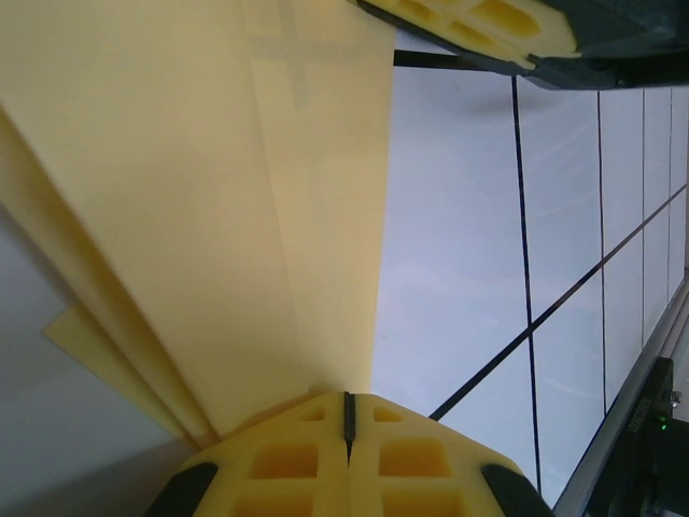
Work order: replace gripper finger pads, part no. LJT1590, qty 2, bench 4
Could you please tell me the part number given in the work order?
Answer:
LJT1590
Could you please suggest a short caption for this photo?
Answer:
Gripper beside folded yellow paper
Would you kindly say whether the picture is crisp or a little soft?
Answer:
A little soft
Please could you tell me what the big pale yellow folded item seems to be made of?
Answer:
Paper
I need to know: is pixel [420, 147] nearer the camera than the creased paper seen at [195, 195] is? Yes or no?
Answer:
No.
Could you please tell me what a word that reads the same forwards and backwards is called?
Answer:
A palindrome
